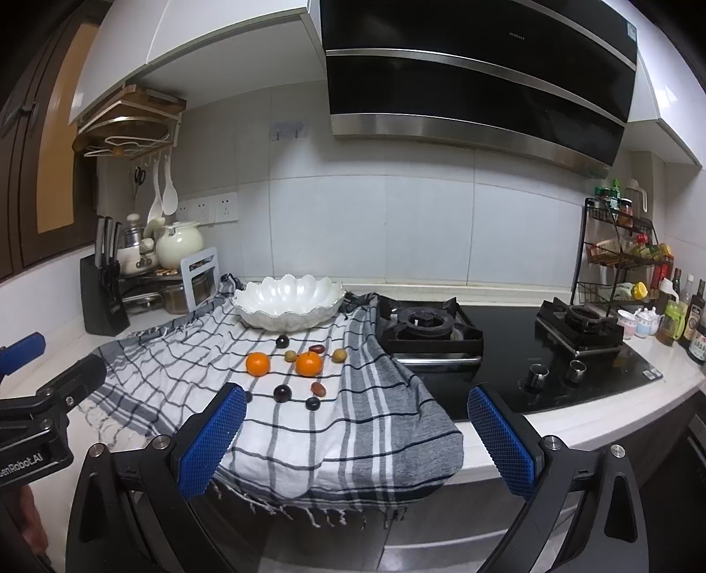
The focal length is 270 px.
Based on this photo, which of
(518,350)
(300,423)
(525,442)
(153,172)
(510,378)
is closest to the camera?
(525,442)

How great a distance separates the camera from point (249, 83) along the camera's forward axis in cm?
53.3

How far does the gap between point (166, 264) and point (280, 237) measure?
0.36 m

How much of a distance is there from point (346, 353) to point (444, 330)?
0.641 ft

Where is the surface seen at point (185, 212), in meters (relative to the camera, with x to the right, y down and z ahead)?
(-0.574, -0.302, 0.741)

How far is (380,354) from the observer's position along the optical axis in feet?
1.49

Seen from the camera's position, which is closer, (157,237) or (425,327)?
(425,327)

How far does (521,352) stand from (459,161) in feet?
1.76

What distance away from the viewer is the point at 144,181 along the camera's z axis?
0.61 metres

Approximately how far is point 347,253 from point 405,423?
0.55m

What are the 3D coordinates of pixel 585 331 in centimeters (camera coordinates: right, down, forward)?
(53.6, 6.8, 46.9)

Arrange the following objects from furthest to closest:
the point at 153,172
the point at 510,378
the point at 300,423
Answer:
the point at 153,172 → the point at 510,378 → the point at 300,423

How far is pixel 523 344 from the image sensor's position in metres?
0.53

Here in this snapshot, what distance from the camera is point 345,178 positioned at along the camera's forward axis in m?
0.70

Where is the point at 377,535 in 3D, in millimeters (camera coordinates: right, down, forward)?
(36, 420, 355)

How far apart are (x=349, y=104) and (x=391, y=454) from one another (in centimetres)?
68.6

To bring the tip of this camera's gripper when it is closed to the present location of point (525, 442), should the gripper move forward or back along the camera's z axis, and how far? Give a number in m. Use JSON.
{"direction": "back", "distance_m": 0.062}

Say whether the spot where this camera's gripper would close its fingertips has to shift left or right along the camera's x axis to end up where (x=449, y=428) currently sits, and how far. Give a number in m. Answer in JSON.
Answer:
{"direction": "right", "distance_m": 0.117}

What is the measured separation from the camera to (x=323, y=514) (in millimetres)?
316

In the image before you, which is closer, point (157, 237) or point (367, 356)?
point (367, 356)

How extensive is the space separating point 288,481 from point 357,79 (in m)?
0.76

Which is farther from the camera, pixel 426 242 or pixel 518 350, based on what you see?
pixel 426 242

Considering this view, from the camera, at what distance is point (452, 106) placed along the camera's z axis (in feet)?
1.61

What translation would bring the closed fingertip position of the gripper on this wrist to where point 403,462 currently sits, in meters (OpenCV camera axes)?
(0.053, 0.150, 0.147)

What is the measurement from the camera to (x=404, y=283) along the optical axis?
0.80 meters

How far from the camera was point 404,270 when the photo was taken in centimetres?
78.8

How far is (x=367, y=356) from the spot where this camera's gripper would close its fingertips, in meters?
0.35
